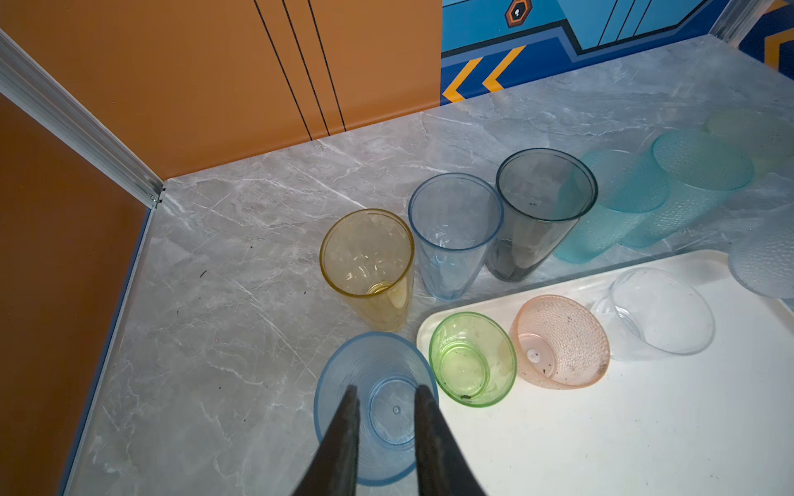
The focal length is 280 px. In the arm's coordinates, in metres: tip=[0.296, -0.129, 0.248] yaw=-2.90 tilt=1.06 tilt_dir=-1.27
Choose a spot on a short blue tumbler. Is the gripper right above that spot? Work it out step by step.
Short blue tumbler: pixel (389, 418)
Where the gripper would land: (410, 430)
Gap right in the picture ≈ -0.022 m
Gap up in the picture ≈ 0.011 m
Picture right, in the arm's axes = (cos(yaw), sin(yaw)) = (cos(-2.90), sin(-2.90)) = (-0.971, -0.239)
Picture up, in the arm's axes = (-sin(yaw), cos(yaw)) = (0.239, -0.971)
Move = gap right · picture right + gap up · picture up = -0.022 · (-0.971, -0.239) + 0.011 · (0.239, -0.971) = (0.024, -0.005) m
New position = tip + move = (0.296, -0.129) + (0.024, -0.005) = (0.320, -0.134) m
Distance to move = √(0.024² + (-0.005)²) = 0.025 m
Lined up (within 0.02 m)? 0.025 ≥ 0.02, so no
